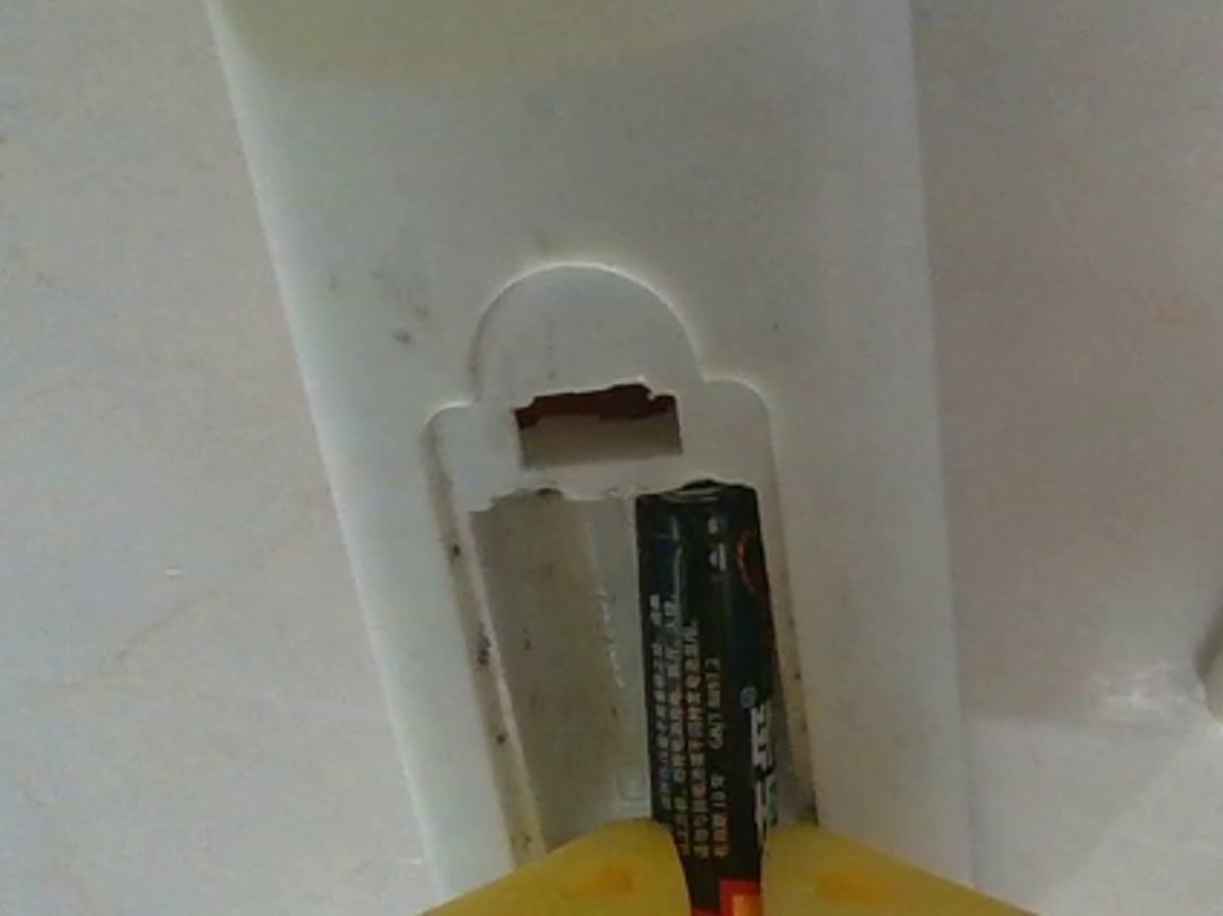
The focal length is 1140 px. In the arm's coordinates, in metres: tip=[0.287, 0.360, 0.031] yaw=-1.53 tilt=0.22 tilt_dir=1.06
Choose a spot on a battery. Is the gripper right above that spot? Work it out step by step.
Battery: at (709, 625)
Spot straight below the gripper: (780, 733)
Offset right in the picture ≈ -0.002 m
Offset up in the picture ≈ 0.025 m
Picture right, in the arm's axes = (cos(yaw), sin(yaw)) = (cos(-1.53), sin(-1.53)) = (0.041, -0.999)
Picture up, in the arm's axes = (-sin(yaw), cos(yaw)) = (0.999, 0.041)
Move = offset right × picture right + offset up × picture up = -0.002 × (0.041, -0.999) + 0.025 × (0.999, 0.041) = (0.025, 0.003) m
New position = tip + move = (0.287, 0.360) + (0.025, 0.003) = (0.312, 0.363) m
Length of the move = √(0.025² + 0.003²) = 0.025 m
Lined up (within 0.02 m)? 0.025 ≥ 0.02, so no
